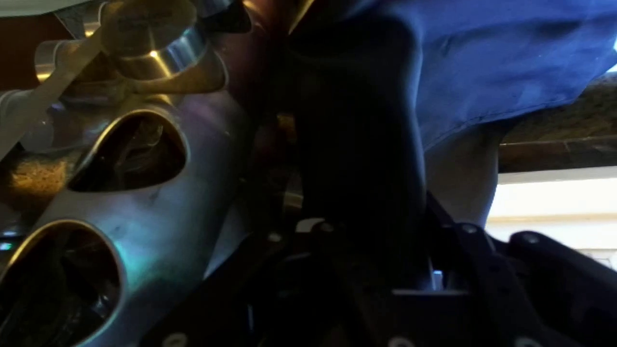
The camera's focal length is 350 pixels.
What's the distance to the point at (300,231) from the camera position in cm? Answer in JSON.
=> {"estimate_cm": 13.1}
i need the depth for the point at (584,153)
(Unit: cm) Answer in JSON.
=> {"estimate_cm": 38.1}
Depth of the point at (472,28) from the viewer in cm? Answer in JSON.
=> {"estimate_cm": 27.4}
The point at (496,83): more than 18cm from the lens or not? Answer in JSON.
=> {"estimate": true}
Distance of the point at (181,85) from the lens in cm? Answer in JSON.
=> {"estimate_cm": 15.5}
What distance is the point at (223,222) from the camera at in cm? Answer in JSON.
=> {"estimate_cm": 15.9}
Measure how far the point at (350,262) and the point at (181,85) are from each other. (Unit: cm) Answer in JSON.
=> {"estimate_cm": 10.9}
